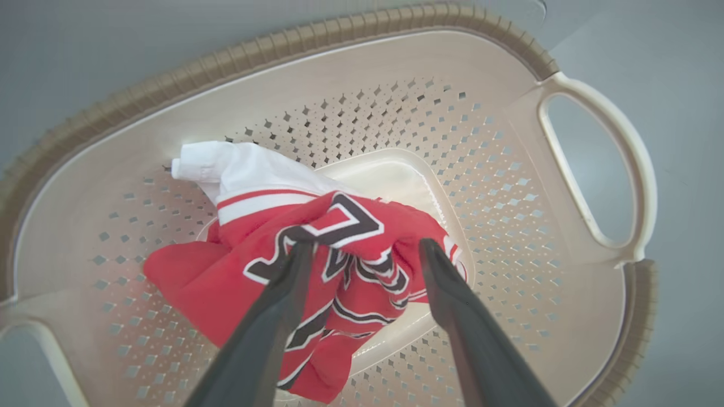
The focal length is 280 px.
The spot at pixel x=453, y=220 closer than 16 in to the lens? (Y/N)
Y

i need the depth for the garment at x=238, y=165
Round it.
Roughly 14 cm.

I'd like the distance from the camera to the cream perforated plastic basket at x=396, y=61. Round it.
Estimated at 14 cm.

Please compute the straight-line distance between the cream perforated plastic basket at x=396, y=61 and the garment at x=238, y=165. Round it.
Roughly 9 cm in a straight line.

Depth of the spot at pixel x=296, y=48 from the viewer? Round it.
12 cm.

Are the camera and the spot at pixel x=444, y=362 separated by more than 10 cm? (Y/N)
Y

